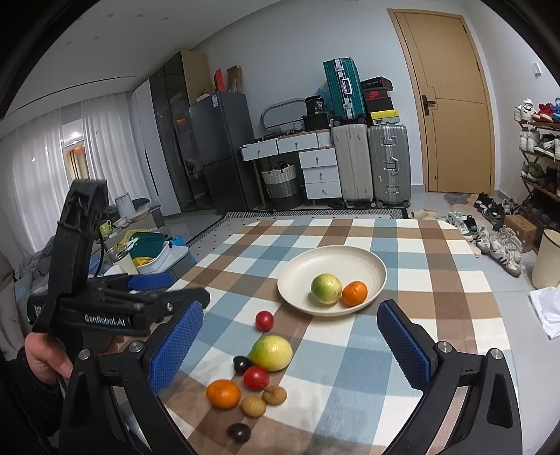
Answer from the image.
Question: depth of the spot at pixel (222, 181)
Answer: 2.327 meters.

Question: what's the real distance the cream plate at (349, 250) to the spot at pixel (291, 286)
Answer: 0.147 meters.

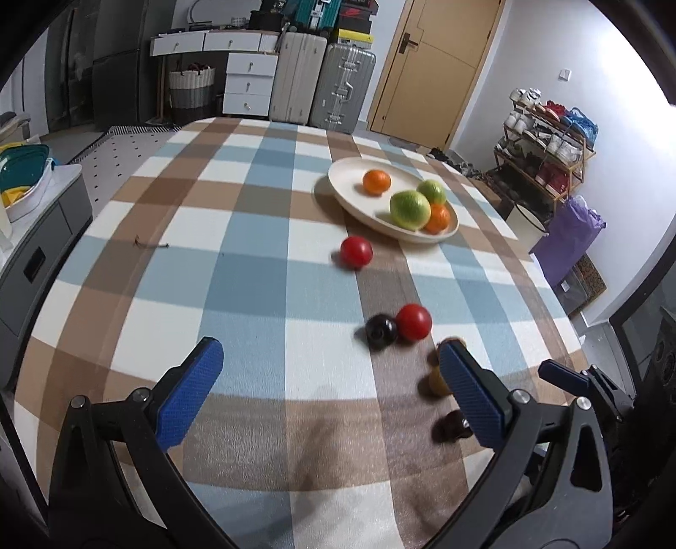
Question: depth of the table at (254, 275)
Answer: 0.220 meters.

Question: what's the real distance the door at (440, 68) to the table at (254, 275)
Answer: 2.598 meters.

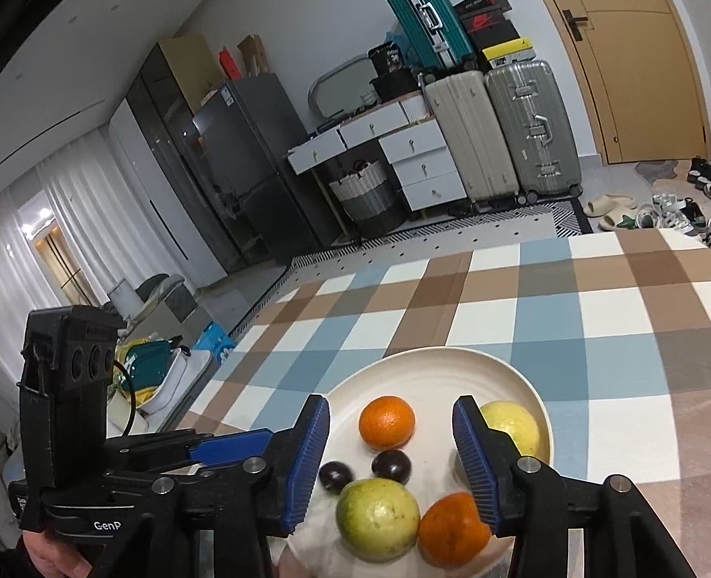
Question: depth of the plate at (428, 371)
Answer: 0.253 meters.

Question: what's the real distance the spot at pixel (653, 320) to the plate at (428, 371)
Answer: 0.208 meters.

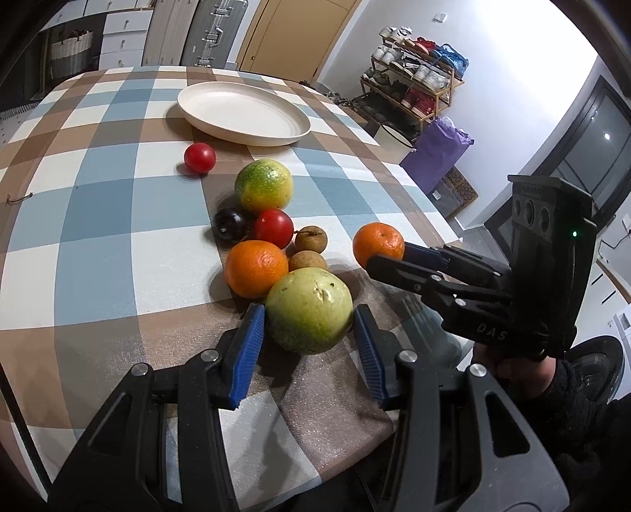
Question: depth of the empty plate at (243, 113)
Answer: 0.314 meters.

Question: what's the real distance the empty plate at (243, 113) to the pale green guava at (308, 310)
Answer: 0.322 meters.

